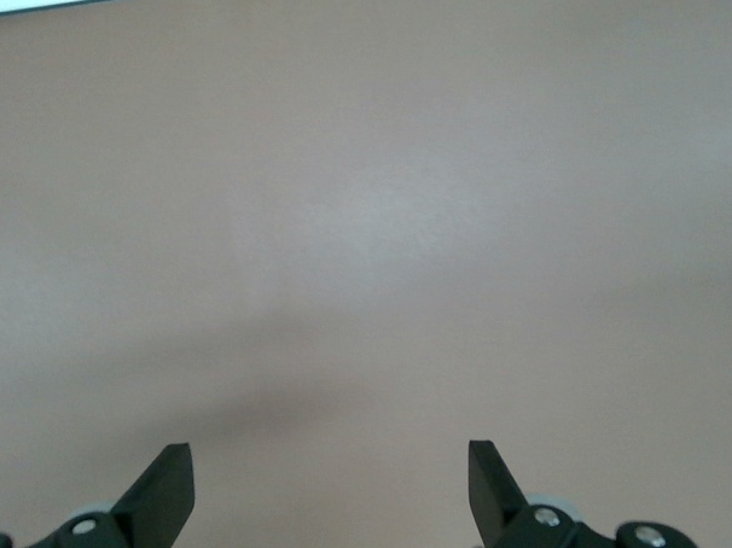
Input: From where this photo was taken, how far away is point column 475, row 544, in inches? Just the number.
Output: 21.7
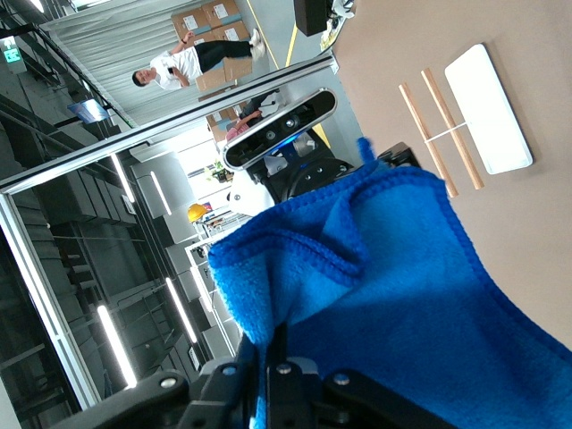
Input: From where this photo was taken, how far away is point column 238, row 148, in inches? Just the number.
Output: 9.4
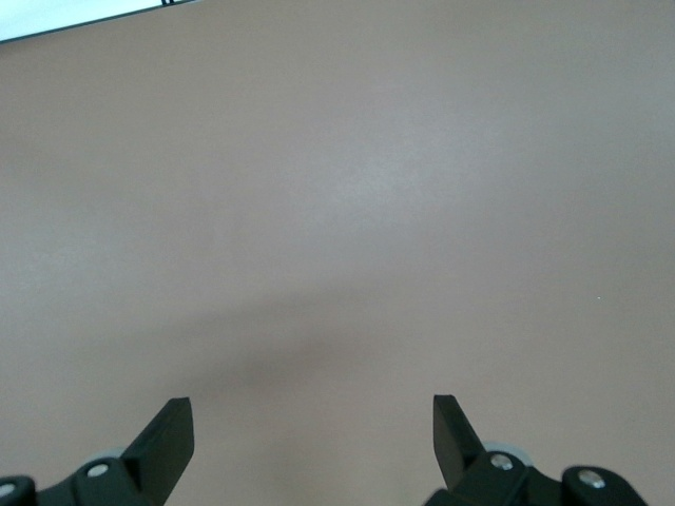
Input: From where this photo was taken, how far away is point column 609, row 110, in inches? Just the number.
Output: 24.4
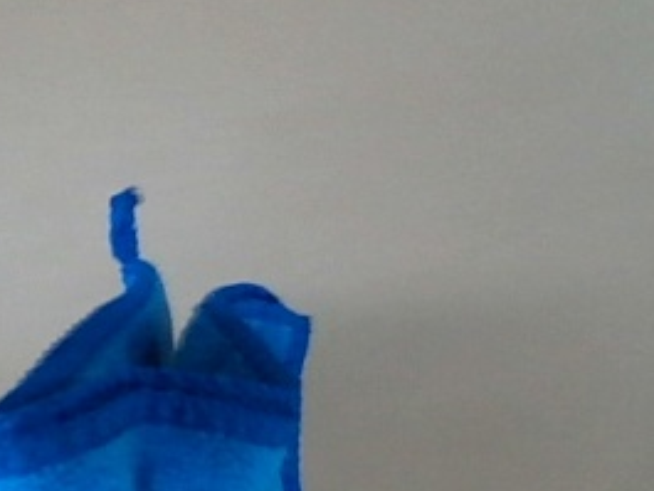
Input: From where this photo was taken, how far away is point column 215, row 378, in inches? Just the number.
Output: 5.8
